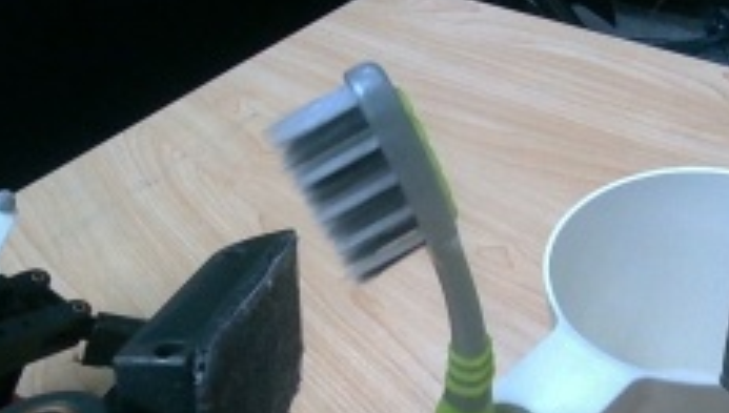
Please estimate how far the surface at (443,99) lies from the wooden table seen at (601,108). (Unit: centimeters) A rough figure will do.
10 cm
Tell me how far it is between the white cup seen at (686,345) and the surface at (61,370). (Unit: centimeters) A rough figure will do.
28 cm
Roughly how far is the surface at (648,143) from the surface at (121,168) in the actual scene in centimeters? A rough figure will do.
33 cm
Of the wooden table seen at (601,108) and the white cup seen at (686,345), which one is farther from the camera?
the wooden table
How much farther away does the surface at (146,146) sit than the surface at (61,370) in centimeters? A rough figure will do.
15 cm
Answer this for the image: the surface at (648,143) closer to the camera than the surface at (443,99)?
yes
closest to cam between the surface at (714,187) and the surface at (411,4)?
the surface at (714,187)
what is distance of the surface at (121,168) to the camera
(Unit: centimeters) A rough figure will do.
48 cm
